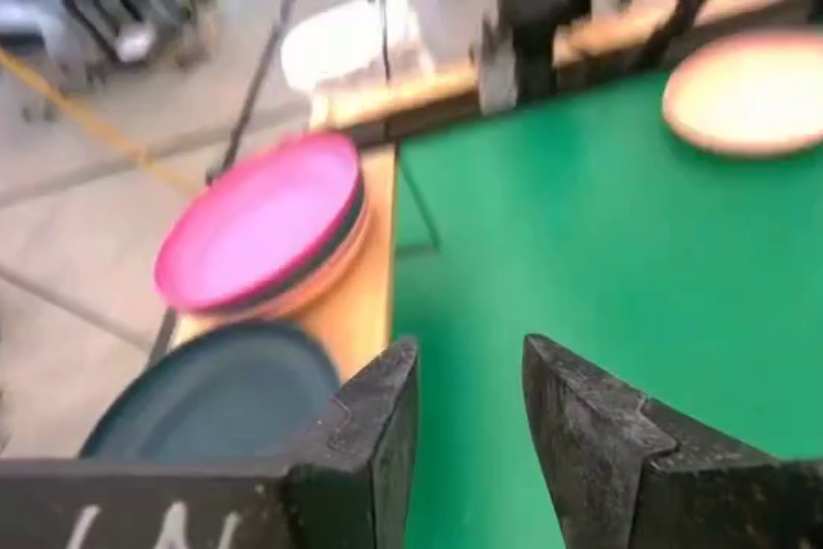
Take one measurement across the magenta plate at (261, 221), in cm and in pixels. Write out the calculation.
Real span: about 19.3 cm
Edge pixels: (169, 302), (350, 142)
Apparent span = sqrt((350 - 169)^2 + (302 - 142)^2) = 242 px
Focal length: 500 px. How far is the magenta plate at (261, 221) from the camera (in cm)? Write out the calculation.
Depth = focal length * real span / apparent span = 500 * 19.3 / 242 = 39.9 cm
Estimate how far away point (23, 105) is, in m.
3.725
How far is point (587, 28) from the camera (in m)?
0.761
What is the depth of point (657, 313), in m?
0.460
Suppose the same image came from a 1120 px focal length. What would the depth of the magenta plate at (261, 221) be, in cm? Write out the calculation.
Depth = focal length * real span / apparent span = 1120 * 19.3 / 242 = 89.3 cm
